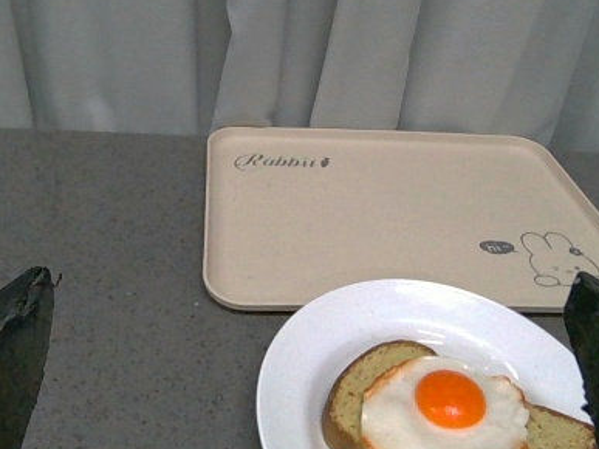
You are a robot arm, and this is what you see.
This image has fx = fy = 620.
For horizontal centring in the photo, must the egg-topped bread slice seen at 457,448 travel left or right?
=> Left.
To get to the plate seen at 287,401 in this view, which way must the egg-topped bread slice seen at 457,448 slide, left or right?
=> Left.
I need the gripper to get away from the egg-topped bread slice seen at 457,448. In the image, should it go down or up?
=> Up.
